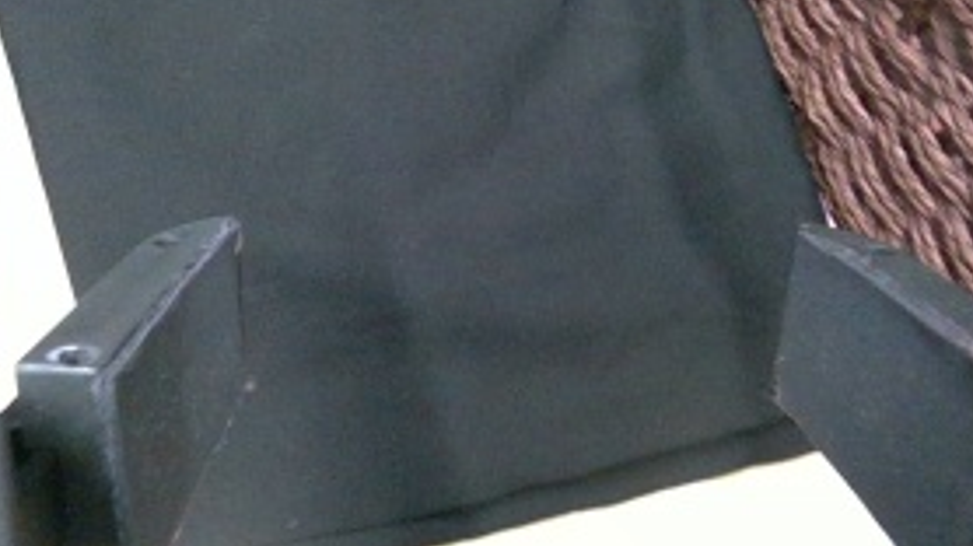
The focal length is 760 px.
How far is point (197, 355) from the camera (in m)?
0.083
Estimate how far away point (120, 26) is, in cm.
20.0
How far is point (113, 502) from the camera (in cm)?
6.7
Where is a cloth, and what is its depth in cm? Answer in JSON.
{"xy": [379, 29], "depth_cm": 19.9}
